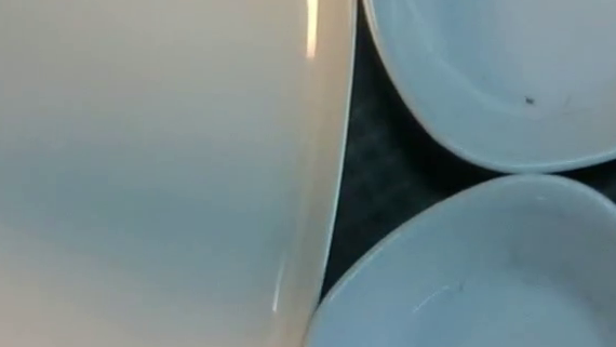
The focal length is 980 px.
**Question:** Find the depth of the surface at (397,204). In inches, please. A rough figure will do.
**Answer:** Around 14 in.

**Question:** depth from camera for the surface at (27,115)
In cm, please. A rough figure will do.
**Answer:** Around 36 cm.

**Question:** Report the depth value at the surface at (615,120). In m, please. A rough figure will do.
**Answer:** Around 0.34 m.

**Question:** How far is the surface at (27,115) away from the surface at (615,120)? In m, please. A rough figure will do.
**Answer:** Around 0.21 m.

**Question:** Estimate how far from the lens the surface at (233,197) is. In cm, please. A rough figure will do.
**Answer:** Around 35 cm.

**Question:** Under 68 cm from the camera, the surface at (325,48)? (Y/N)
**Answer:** Y.

